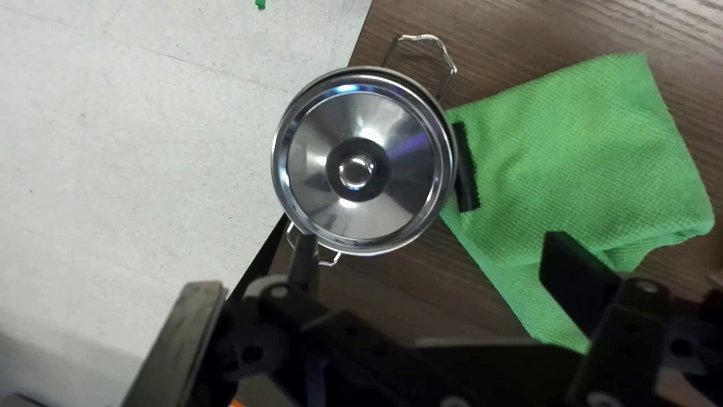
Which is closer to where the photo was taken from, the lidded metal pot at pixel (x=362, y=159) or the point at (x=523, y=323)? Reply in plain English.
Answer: That's the lidded metal pot at pixel (x=362, y=159).
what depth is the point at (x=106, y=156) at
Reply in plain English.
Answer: Looks like 1.166m.
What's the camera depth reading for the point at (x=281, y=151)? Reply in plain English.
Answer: It's roughly 0.223m from the lens.
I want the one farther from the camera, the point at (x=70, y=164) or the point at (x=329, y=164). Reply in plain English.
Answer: The point at (x=70, y=164) is more distant.
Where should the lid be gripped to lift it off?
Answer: By the round knob at its center.
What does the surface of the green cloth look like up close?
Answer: It has a fine, bumpy, waffle-like texture.
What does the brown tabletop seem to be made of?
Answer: It seems to be wood, or a surface with a wood-grain finish.
